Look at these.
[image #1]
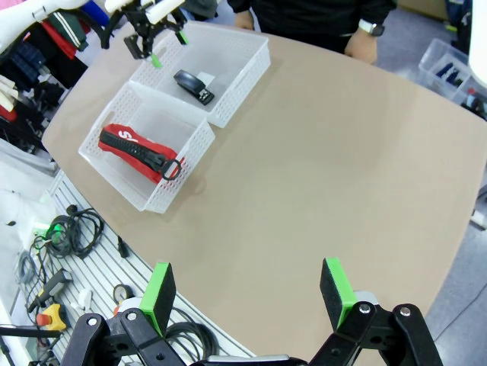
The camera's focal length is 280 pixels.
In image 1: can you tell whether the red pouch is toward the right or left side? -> left
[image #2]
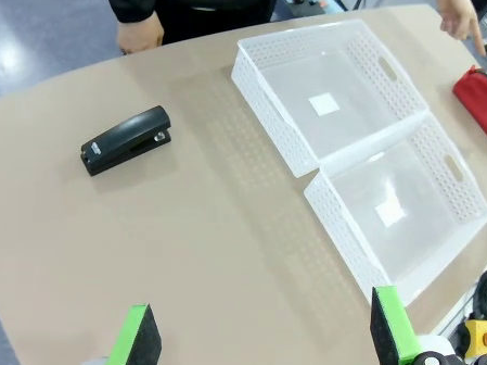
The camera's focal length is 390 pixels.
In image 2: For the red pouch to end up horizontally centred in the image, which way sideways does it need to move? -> left
